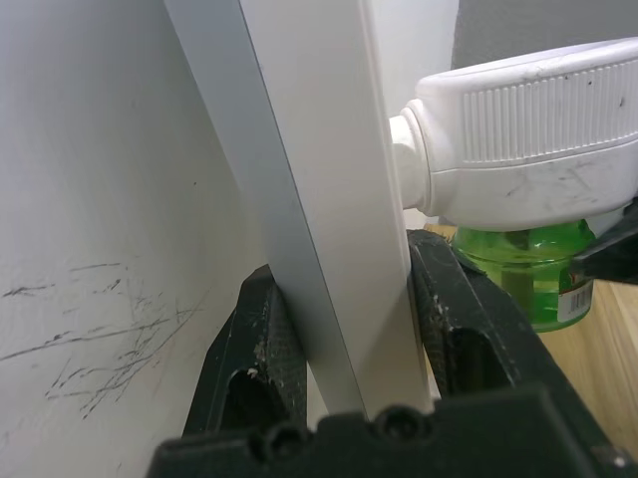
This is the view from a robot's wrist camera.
**How far is point column 293, row 297 away from point column 411, row 382, in millimetres?**
35 millimetres

**How far is point column 371, row 105 from me, looking through this camera, in millimetres?**
64 millimetres

**how about point column 293, row 297, is it farther than 200 millimetres from the camera
Reply YES or NO.**
NO

**Point column 477, row 171 and point column 244, row 342: which is further from the camera?**
point column 477, row 171

**Depth to point column 473, row 174, please. (in millimetres)**
88 millimetres

**Find the distance between point column 565, row 176 and point column 371, row 105. (in millimetres)**
52 millimetres

**I need the actual distance from point column 244, row 342 to point column 477, row 171, not the on-screen one. (in millimetres)**
62 millimetres

